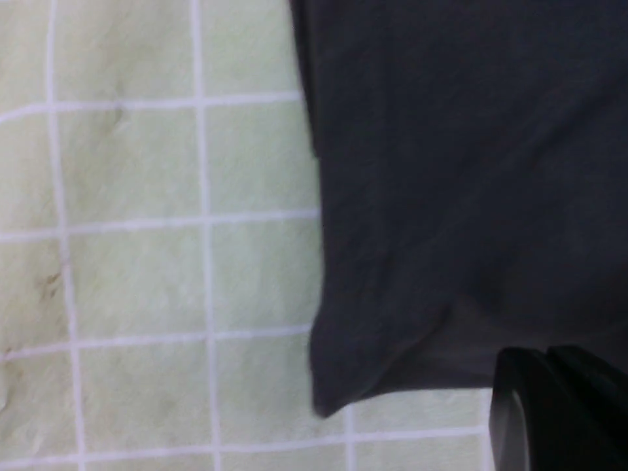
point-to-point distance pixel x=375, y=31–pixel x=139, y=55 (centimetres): 8
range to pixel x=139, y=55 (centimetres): 20
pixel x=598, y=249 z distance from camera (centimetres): 20
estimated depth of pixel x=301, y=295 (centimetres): 21
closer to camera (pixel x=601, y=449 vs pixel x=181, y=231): pixel x=601, y=449
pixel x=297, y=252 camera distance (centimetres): 20
